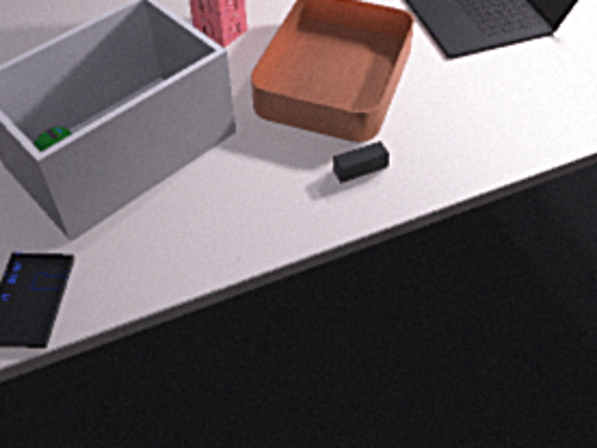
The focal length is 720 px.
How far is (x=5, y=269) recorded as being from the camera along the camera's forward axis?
992 millimetres

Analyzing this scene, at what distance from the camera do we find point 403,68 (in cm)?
121.3

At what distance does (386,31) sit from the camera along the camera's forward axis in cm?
127.6

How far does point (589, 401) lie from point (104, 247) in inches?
46.92

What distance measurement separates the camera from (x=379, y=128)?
1134 millimetres

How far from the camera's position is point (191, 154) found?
110.1 centimetres

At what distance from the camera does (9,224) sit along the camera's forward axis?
105.0 cm

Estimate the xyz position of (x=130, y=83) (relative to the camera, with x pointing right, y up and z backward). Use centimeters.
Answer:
(-27.8, 23.5, -118.5)

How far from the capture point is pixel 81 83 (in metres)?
1.111

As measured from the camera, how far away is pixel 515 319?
181.3 centimetres

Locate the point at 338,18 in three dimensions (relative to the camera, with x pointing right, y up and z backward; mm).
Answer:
(75, 379, -1291)

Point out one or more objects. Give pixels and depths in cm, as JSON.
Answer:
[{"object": "bin", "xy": [334, 66], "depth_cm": 123.4}, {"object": "block", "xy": [360, 161], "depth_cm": 106.1}, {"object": "tray", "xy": [27, 301], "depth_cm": 97.1}]

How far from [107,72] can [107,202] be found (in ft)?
0.773
